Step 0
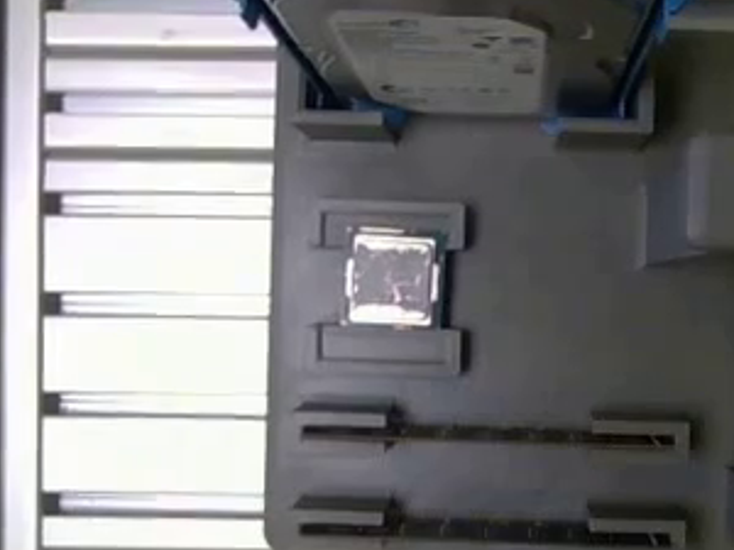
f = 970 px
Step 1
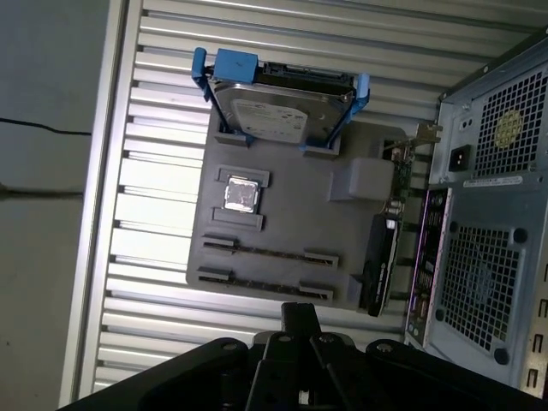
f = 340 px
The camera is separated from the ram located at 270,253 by 366 millimetres.
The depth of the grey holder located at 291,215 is 368 millimetres.
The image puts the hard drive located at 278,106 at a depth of 249 millimetres.
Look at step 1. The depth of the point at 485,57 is 374 millimetres.
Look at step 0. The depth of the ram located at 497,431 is 361 millimetres.
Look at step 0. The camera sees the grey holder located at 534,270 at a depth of 362 millimetres.
